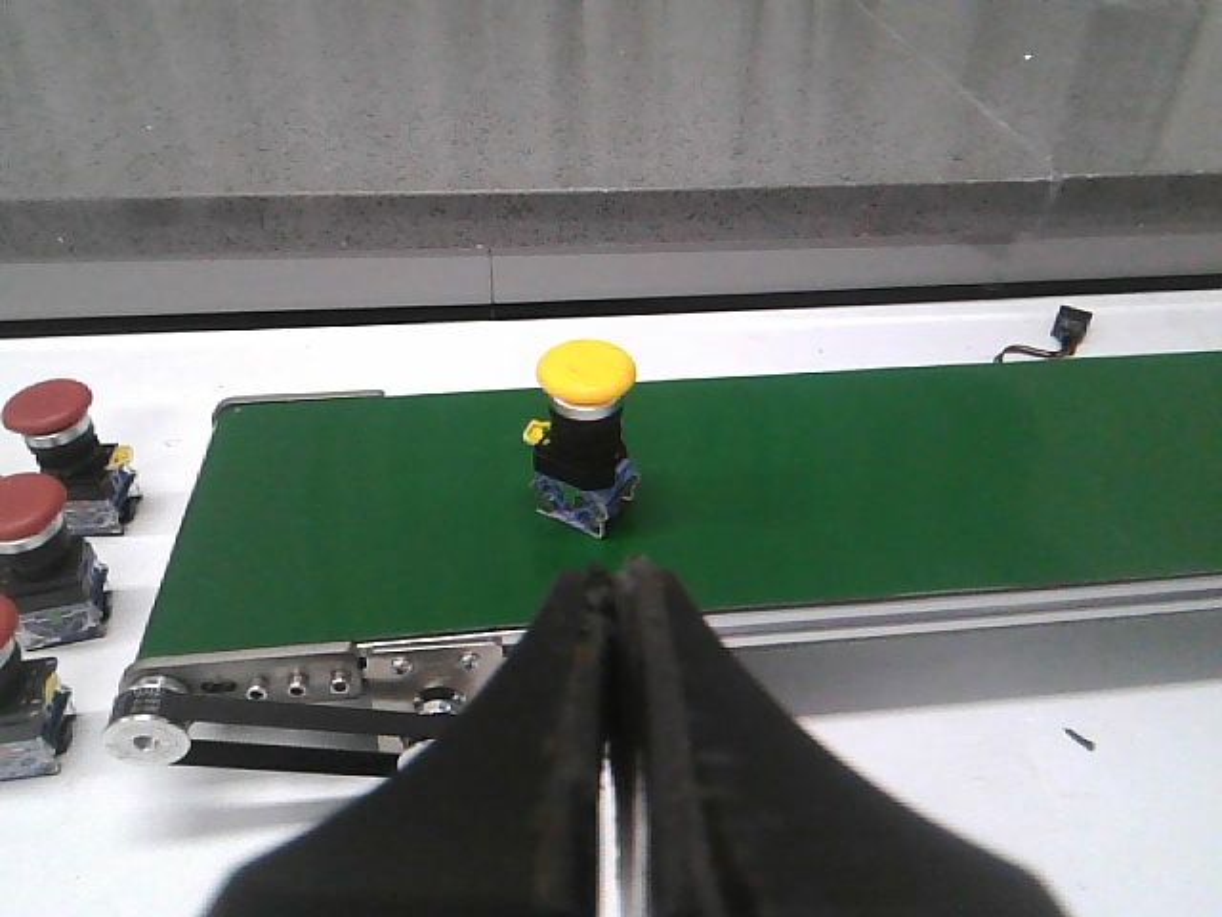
> After rotating the image a quarter turn to the right, would the yellow button @ (587,373) sit above or below the red button @ (44,409)?
Below.
> Suppose the picture is rotated 270 degrees clockwise. Is the red button @ (44,409) then in the bottom or top half?
Bottom.
> The green conveyor belt @ (363,516) is not as close as the yellow button @ (587,373) to which side edge of the photo, right or left?
Right.
